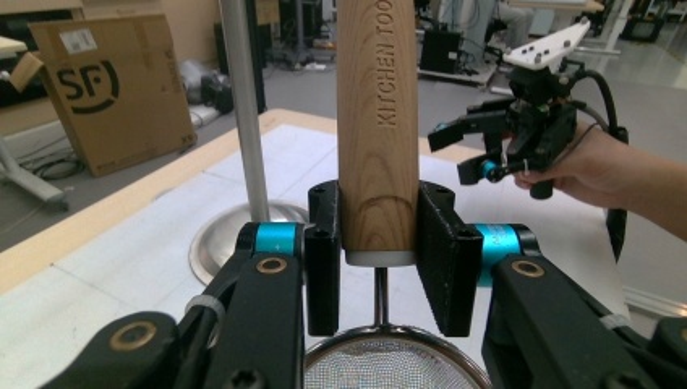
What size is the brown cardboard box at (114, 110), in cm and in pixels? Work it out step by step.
Real size ~ 65.5 cm
Endpoints: (93, 21), (128, 166)
Size in the image = sqrt((128 - 93)**2 + (166 - 21)**2) = 149 px
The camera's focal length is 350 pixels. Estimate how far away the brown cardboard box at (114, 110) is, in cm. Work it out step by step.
Distance from the camera = focal length * real size / size in the image = 350 * 65.5 / 149 = 153.9 cm
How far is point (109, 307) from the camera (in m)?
0.300
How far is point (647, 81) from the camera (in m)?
3.499
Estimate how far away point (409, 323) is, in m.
0.295
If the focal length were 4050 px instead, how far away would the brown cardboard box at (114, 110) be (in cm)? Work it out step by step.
Distance from the camera = focal length * real size / size in the image = 4050 * 65.5 / 149 = 1780.4 cm
